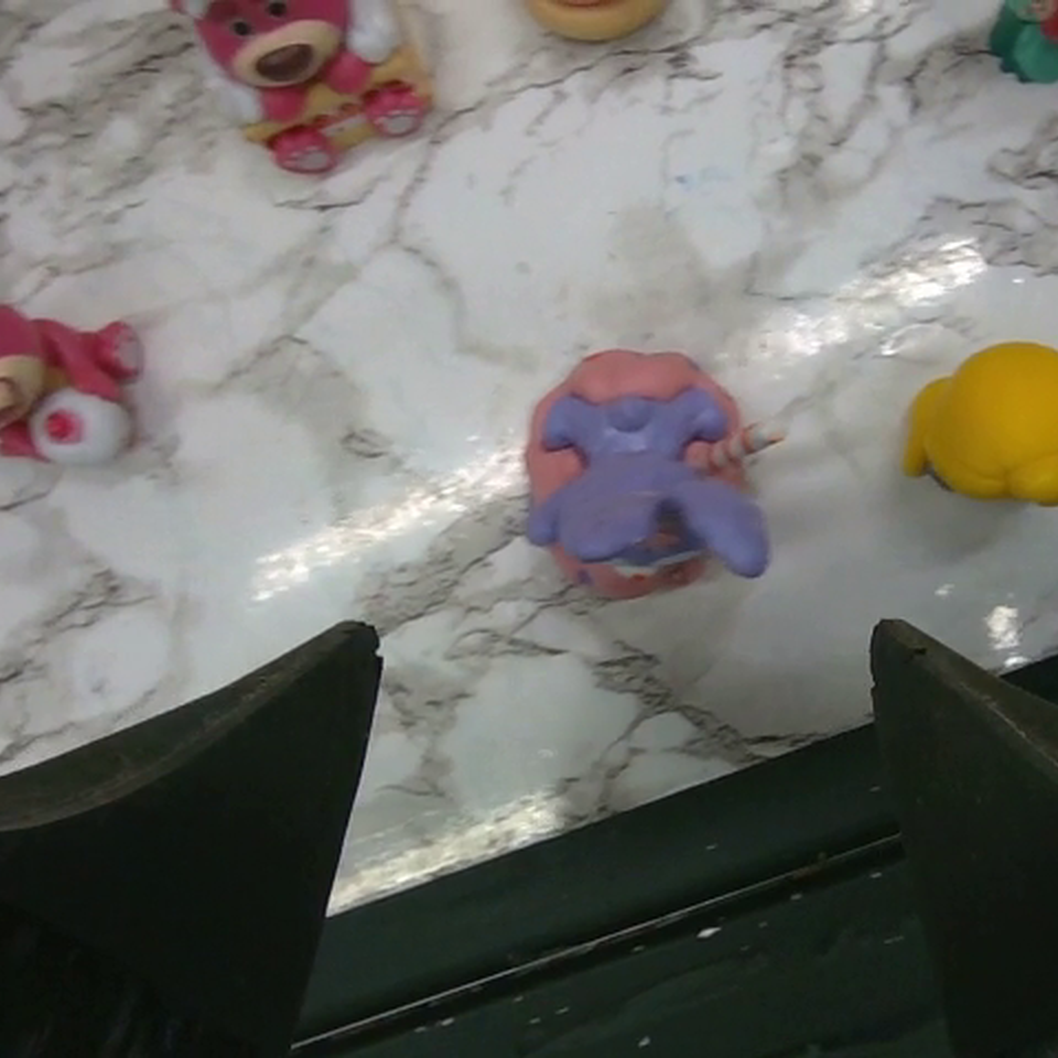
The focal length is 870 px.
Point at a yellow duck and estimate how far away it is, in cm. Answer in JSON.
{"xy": [1008, 419], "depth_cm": 18.0}
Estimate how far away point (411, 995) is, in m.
0.25
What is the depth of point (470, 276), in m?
0.24
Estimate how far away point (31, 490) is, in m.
0.26
